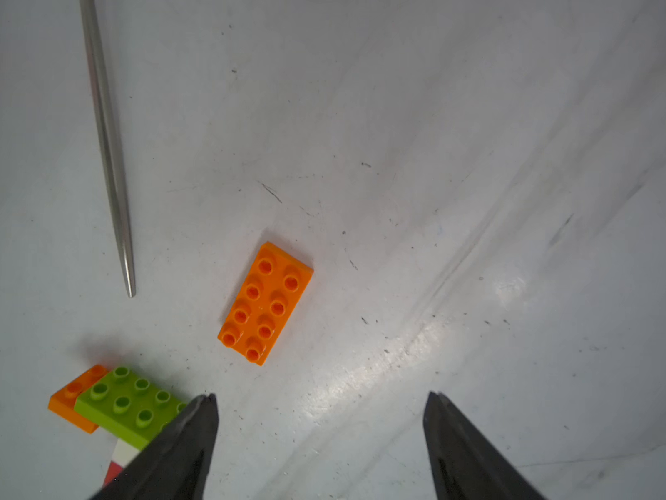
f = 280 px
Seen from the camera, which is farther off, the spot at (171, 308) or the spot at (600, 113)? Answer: spot at (171, 308)
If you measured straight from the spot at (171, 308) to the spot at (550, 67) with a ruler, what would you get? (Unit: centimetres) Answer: 23.6
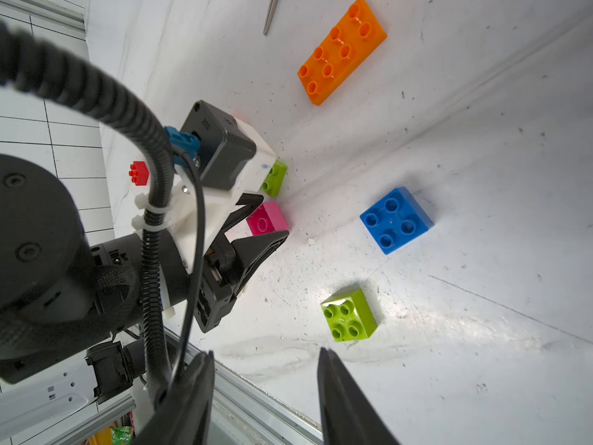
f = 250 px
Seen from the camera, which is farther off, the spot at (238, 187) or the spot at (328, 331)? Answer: spot at (328, 331)
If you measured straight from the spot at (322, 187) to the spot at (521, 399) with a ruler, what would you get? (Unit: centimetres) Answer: 17.8
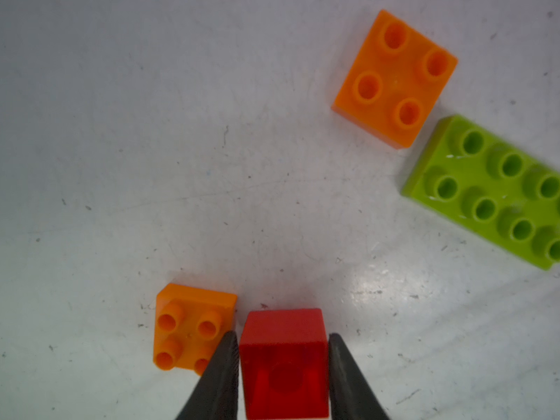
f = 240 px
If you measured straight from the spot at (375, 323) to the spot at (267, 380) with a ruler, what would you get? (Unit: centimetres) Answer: 5.1
